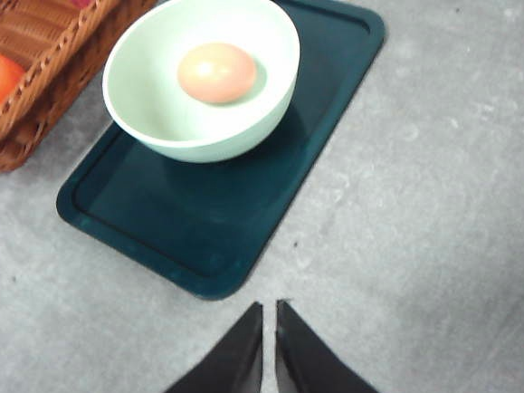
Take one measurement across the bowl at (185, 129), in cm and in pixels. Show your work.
True size ≈ 12.4 cm
Edge pixels: (102, 81), (294, 81)
Apparent size = 294 - 102 = 192 px
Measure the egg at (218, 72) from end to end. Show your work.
True size ≈ 5.8 cm
Edge pixels: (177, 72), (256, 72)
Apparent size = 256 - 177 = 79 px
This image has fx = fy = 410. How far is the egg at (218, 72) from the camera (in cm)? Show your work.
Depth = focal length × true size / apparent size = 410 × 5.8 / 79 = 30.1 cm
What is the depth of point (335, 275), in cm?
26.5
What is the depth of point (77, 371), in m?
0.263
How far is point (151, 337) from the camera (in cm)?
26.6
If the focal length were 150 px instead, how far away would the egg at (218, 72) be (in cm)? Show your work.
Depth = focal length × true size / apparent size = 150 × 5.8 / 79 = 11.0 cm
